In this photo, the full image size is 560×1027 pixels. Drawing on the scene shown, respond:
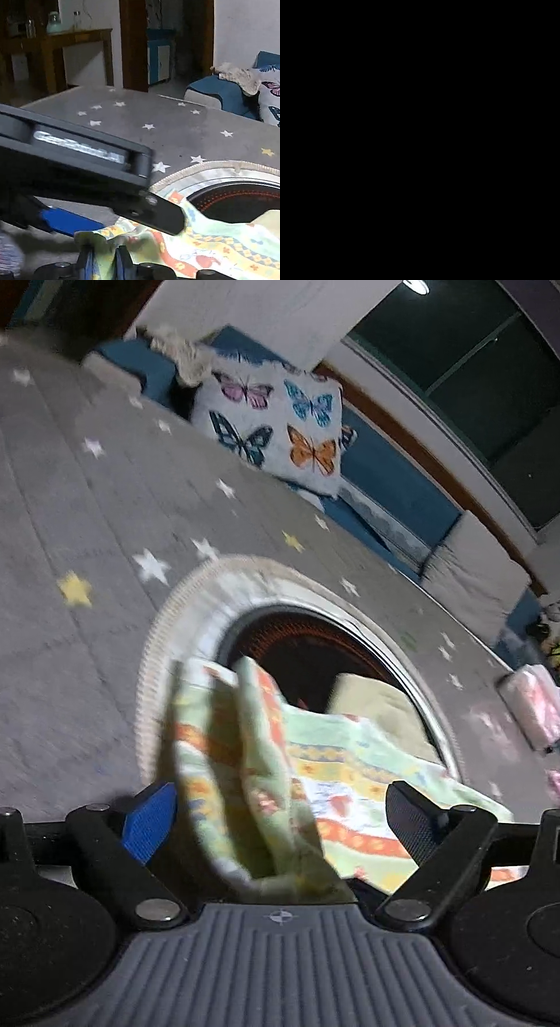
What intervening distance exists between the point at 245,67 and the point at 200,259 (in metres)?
1.933

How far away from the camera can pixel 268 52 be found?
1.679m

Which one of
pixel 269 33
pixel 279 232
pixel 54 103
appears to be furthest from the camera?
pixel 269 33

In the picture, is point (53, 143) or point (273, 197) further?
point (273, 197)

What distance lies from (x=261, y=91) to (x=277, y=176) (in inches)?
47.66

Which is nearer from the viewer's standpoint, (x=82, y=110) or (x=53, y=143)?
(x=53, y=143)

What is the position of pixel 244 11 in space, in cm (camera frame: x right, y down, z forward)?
(75.7, -93.1, 172.0)

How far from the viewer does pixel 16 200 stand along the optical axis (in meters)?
0.161

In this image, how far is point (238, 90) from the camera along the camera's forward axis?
1.382 m

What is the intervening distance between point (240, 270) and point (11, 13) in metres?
4.285

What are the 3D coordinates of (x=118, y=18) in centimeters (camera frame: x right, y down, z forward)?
(-16.2, -111.6, 232.9)

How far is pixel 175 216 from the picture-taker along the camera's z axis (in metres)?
0.158

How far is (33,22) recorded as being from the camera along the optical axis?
2253mm

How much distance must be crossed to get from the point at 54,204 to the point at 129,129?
8.78 inches

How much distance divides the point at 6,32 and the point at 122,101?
4.019m

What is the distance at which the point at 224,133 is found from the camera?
478mm

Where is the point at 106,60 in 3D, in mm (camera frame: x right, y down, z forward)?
(-297, -772, 2569)

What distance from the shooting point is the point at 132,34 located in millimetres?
2412

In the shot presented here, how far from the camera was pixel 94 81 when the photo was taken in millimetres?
2769

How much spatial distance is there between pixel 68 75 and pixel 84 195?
302.4 centimetres

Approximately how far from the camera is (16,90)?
3461 mm

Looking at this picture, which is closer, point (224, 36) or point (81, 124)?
point (81, 124)

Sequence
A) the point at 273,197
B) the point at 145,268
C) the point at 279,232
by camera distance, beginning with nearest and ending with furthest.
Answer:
1. the point at 145,268
2. the point at 279,232
3. the point at 273,197
